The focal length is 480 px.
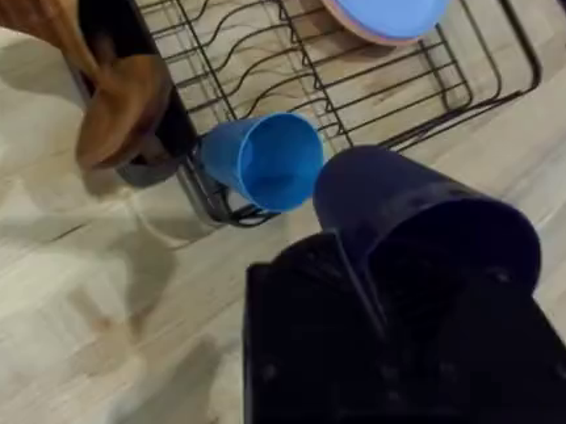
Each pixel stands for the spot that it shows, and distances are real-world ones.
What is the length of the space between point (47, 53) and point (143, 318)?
0.840 feet

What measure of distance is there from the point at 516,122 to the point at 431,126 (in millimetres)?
144

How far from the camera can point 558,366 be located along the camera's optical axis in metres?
0.126

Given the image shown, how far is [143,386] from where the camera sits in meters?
0.401

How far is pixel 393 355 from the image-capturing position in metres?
0.124

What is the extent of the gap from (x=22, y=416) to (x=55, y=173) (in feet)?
0.657

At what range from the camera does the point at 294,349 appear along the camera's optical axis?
125 mm

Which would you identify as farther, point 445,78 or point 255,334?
point 445,78

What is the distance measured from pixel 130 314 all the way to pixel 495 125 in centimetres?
50.0

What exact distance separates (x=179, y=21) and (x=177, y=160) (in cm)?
21.6

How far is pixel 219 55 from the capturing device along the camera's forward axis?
0.487 meters

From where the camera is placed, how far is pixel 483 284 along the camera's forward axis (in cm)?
15.8

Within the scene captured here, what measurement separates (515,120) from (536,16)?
0.567ft

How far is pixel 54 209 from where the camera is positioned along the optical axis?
0.396 metres

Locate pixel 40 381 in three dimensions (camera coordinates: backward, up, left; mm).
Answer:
(-369, -137, 196)

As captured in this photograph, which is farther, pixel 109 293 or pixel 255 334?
pixel 109 293

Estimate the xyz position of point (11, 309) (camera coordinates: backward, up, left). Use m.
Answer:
(-0.369, -0.079, 0.221)

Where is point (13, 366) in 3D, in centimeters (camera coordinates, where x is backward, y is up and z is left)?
(-36.2, -12.4, 21.5)

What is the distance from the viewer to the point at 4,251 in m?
0.374

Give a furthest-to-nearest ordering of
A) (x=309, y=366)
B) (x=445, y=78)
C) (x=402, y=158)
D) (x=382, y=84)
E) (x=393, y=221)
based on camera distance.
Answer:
(x=445, y=78)
(x=382, y=84)
(x=402, y=158)
(x=393, y=221)
(x=309, y=366)

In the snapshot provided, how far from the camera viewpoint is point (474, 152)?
610 millimetres

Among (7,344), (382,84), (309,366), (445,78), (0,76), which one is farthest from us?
(445,78)

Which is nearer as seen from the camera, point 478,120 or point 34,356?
point 34,356
